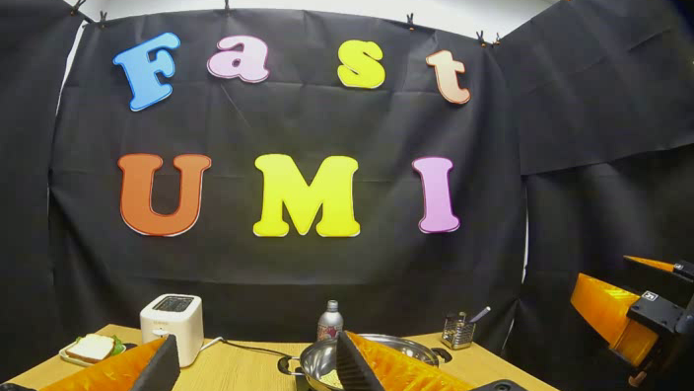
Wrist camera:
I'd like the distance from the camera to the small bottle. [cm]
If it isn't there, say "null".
around 68.5 centimetres
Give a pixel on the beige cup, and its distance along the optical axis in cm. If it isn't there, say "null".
null
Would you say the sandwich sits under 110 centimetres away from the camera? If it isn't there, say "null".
yes
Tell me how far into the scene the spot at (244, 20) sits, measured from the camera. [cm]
around 99.6 centimetres
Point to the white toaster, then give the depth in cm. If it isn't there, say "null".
(173, 324), 54.3 centimetres
